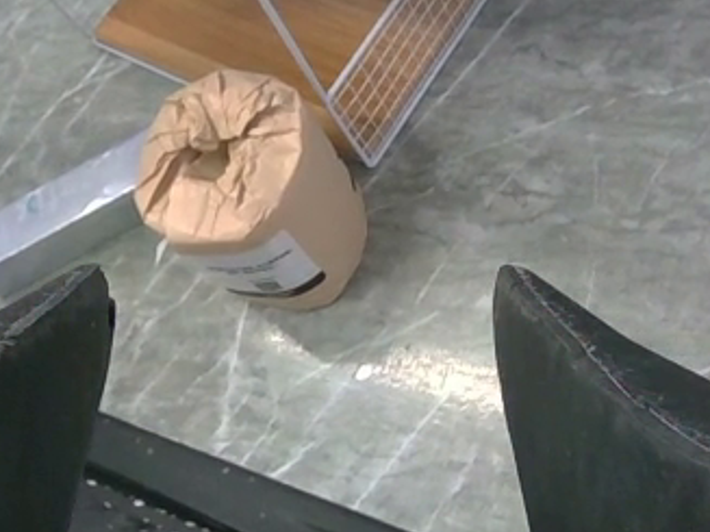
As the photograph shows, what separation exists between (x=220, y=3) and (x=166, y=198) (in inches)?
10.00

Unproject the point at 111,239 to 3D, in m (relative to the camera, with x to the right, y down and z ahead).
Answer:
(-0.174, -0.019, 0.607)

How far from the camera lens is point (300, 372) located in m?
0.518

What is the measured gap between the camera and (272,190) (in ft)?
1.429

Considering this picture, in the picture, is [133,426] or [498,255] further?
[133,426]

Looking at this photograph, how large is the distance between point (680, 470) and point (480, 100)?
0.491 metres

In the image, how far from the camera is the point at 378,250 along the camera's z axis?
530 millimetres

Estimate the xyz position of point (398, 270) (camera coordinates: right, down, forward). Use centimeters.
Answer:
(2.6, 0.2, 52.0)

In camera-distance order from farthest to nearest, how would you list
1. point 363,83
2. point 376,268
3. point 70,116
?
1. point 70,116
2. point 363,83
3. point 376,268

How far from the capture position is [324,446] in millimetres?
496

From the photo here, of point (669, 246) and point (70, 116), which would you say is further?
point (70, 116)

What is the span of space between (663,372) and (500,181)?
0.429 m

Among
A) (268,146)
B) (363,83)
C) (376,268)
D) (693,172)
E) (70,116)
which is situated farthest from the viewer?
(70,116)

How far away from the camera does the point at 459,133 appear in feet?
1.772

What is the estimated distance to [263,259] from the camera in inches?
18.08

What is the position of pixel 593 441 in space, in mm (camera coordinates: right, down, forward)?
(25, 19, 94)

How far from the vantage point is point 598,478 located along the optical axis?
0.306 ft

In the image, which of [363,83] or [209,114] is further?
[363,83]

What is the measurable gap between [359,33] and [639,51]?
0.186m

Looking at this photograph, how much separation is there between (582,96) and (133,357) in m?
0.332

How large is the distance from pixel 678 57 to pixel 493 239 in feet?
0.516

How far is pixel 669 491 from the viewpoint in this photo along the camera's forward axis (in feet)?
0.241

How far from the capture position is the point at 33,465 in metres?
0.112
